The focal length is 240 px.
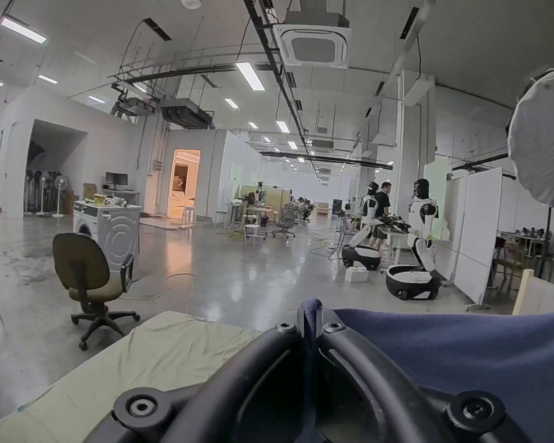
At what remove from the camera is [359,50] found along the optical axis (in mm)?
4734

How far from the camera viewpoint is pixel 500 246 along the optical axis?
262.5 centimetres

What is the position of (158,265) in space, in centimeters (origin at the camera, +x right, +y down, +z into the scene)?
(-174.5, 64.9, 320.4)

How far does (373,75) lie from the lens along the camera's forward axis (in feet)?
18.20

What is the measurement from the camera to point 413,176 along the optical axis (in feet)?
17.43

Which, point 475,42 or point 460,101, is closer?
point 475,42

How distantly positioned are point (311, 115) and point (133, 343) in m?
8.54

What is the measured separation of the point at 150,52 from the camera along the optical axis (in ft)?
17.98

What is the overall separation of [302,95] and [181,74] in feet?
14.38

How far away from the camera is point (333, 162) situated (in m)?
7.38

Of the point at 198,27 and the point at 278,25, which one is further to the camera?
the point at 198,27

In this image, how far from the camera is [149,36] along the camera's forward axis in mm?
4738

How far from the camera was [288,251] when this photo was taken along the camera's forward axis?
5053 millimetres

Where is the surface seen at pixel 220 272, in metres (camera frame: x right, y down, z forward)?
(-0.827, 0.743, 3.351)

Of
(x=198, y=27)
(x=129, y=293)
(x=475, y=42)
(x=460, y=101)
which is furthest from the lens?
(x=460, y=101)

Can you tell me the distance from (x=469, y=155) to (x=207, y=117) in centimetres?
873.3

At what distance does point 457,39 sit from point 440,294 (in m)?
5.34

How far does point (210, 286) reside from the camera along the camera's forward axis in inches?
109.63

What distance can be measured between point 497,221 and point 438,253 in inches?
72.44

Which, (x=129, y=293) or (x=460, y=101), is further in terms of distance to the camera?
(x=460, y=101)

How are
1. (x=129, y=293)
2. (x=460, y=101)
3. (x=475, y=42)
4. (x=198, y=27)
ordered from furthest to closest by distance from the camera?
1. (x=460, y=101)
2. (x=198, y=27)
3. (x=475, y=42)
4. (x=129, y=293)

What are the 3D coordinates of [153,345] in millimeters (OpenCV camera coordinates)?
(-522, 510, 818)

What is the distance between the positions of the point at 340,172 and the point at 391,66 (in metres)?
3.70
